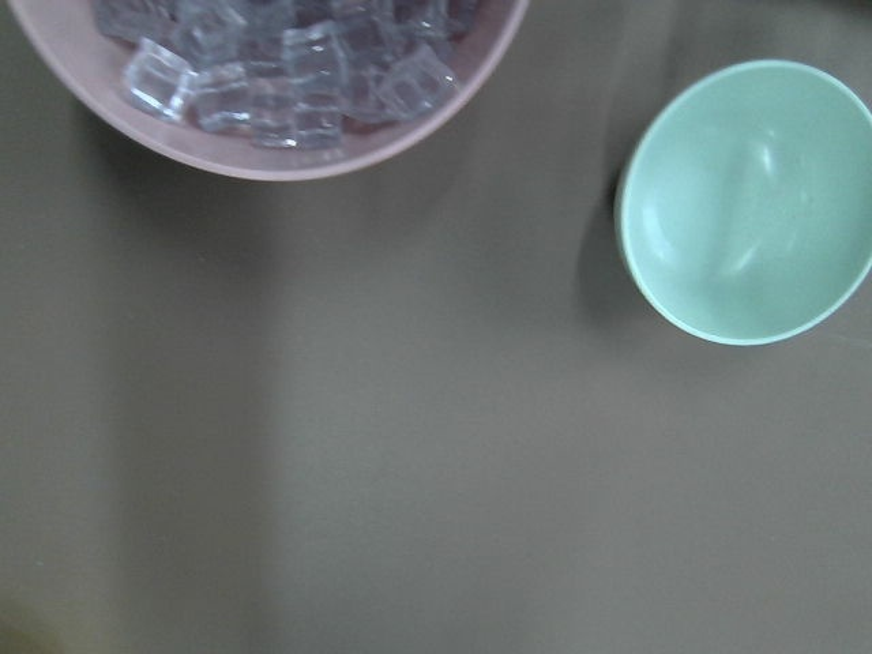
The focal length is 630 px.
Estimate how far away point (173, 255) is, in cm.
33.9
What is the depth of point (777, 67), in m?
0.294
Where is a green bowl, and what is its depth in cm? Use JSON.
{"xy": [743, 207], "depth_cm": 35.3}
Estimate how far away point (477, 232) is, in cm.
35.2
